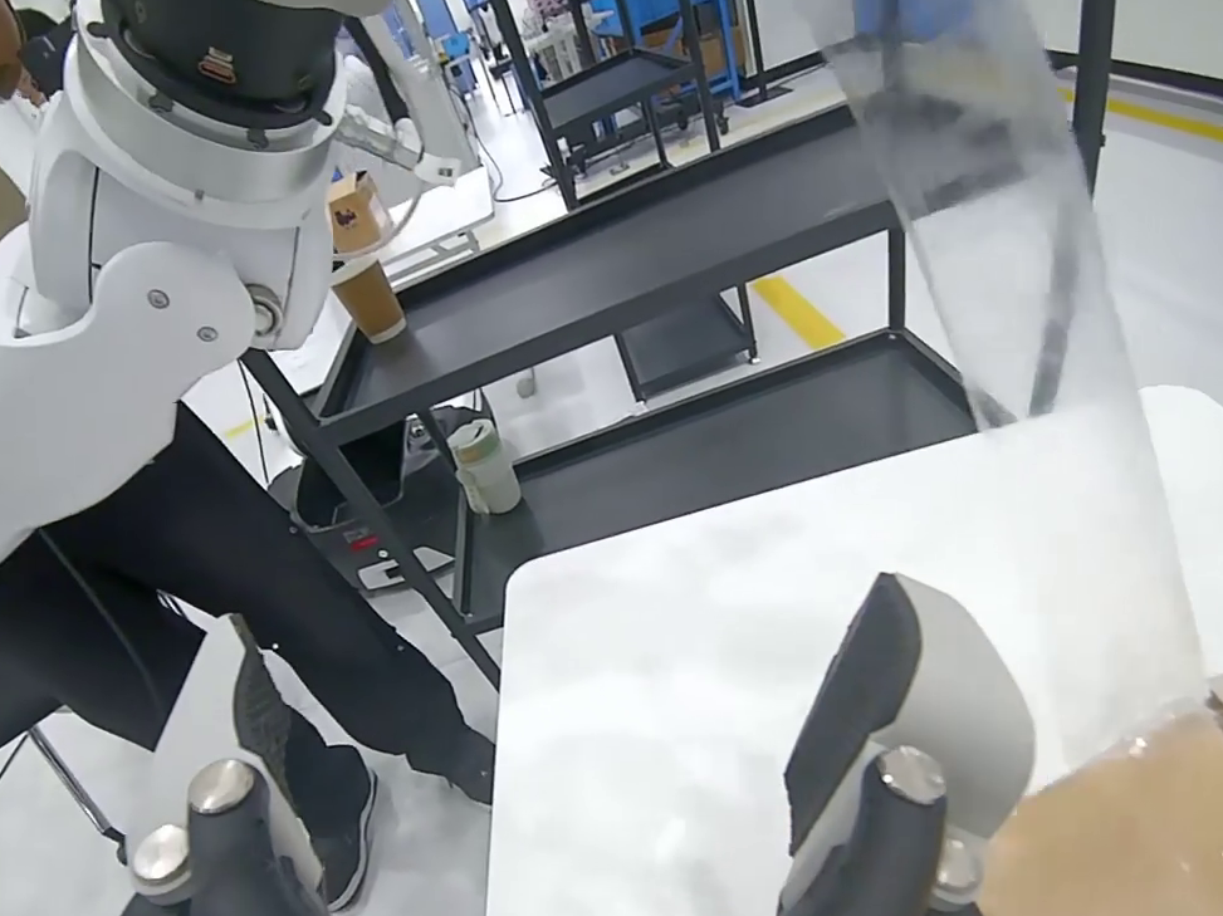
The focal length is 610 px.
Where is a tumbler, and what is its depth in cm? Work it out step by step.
Position in the image: (487, 469)
Edge pixels: (468, 421), (499, 513)
Span in pixels = sqrt((499 - 468)^2 + (513 - 421)^2) = 97 px
Actual span: about 13.8 cm
Distance = focal length * actual span / span in pixels = 610 * 13.8 / 97 = 86.8 cm
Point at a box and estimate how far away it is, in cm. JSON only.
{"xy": [1172, 894], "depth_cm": 14.4}
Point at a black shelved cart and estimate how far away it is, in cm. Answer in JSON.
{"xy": [645, 268], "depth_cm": 59.6}
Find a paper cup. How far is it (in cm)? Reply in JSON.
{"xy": [367, 292], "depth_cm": 66.8}
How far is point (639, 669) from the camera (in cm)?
44.3
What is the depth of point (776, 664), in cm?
41.3
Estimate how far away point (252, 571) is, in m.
0.699
